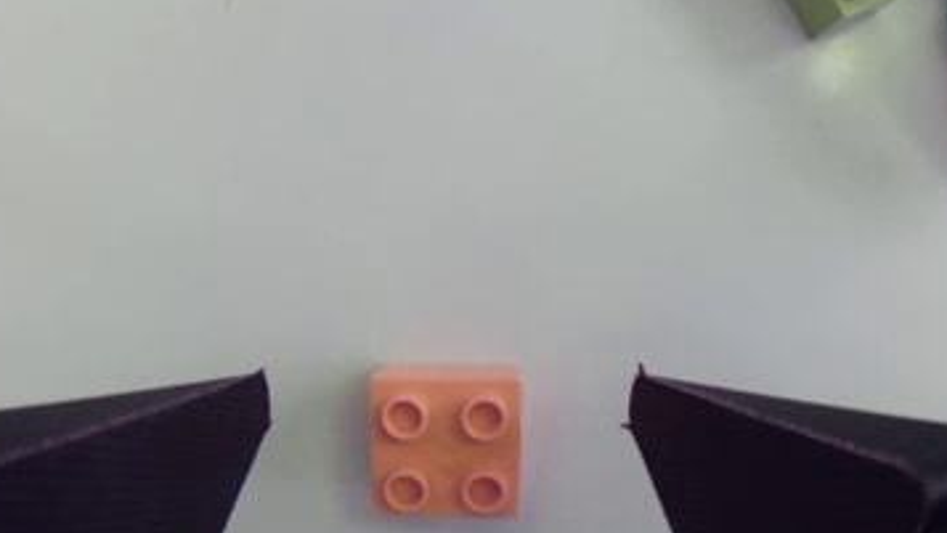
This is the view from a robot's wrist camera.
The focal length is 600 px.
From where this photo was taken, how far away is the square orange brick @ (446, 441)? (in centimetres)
11.8 centimetres.
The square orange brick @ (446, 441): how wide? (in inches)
Something like 1.2 inches.
